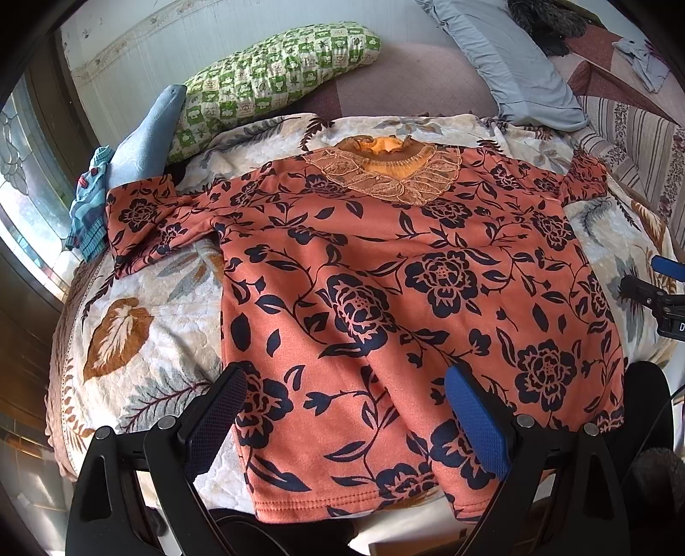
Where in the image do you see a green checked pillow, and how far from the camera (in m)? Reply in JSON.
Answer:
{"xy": [274, 73], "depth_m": 0.465}

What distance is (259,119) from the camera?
21.68 inches

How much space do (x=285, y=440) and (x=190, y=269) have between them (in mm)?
269

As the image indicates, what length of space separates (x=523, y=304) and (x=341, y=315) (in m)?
0.21

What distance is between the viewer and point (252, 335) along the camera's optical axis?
0.24 metres

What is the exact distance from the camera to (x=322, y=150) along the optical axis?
0.47 m

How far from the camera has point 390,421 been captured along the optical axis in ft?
0.68

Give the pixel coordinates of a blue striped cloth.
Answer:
(88, 210)

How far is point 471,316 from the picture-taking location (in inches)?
10.13

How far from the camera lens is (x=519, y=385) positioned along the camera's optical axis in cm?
21.5

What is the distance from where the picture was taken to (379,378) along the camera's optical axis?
0.20 metres

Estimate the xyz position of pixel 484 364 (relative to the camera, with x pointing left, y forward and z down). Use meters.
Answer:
(-0.137, 0.229, 0.072)

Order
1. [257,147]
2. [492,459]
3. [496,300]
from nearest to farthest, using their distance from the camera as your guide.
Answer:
[492,459] → [496,300] → [257,147]

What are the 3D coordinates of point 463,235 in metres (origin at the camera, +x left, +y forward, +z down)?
(-0.155, 0.319, -0.073)

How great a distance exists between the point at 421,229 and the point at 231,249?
0.771ft

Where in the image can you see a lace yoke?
(385, 175)

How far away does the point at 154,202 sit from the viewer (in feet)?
1.28

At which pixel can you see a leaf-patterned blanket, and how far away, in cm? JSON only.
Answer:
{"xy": [141, 325], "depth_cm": 27.9}

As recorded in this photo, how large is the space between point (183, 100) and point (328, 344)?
0.66 meters

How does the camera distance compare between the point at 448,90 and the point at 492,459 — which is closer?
the point at 492,459

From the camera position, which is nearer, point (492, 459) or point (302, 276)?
point (492, 459)
